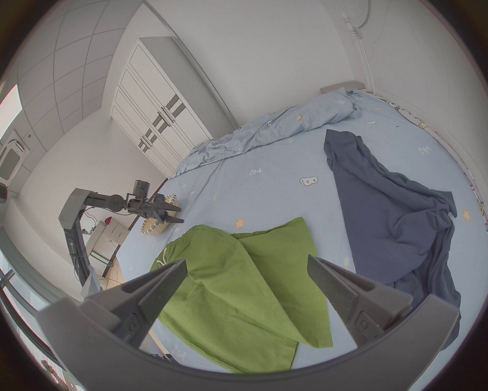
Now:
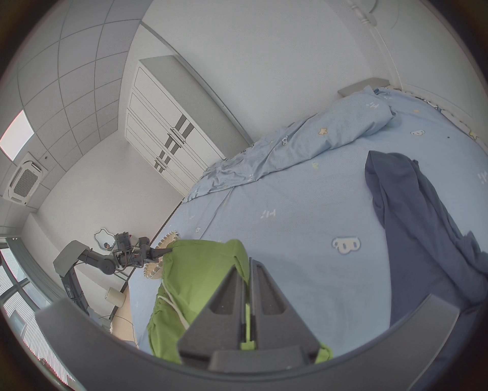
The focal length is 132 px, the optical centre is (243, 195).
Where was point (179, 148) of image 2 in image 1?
[168, 127]
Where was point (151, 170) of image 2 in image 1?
[135, 149]
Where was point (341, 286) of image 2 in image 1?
[306, 202]
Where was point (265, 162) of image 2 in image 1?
[252, 139]
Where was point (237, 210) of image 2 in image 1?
[229, 173]
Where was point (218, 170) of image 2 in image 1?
[208, 147]
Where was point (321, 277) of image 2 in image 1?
[293, 199]
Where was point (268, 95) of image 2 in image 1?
[257, 85]
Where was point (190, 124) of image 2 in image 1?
[182, 103]
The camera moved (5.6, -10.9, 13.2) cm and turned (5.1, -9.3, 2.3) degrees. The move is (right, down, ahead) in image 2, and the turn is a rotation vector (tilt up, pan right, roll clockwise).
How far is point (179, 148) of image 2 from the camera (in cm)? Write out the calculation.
Same point in image 1: (168, 127)
Lens distortion: too large to triangulate
Estimated depth ≈ 150.4 cm
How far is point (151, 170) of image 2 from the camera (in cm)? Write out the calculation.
Same point in image 1: (135, 149)
Lens distortion: too large to triangulate
Estimated depth ≈ 302.1 cm
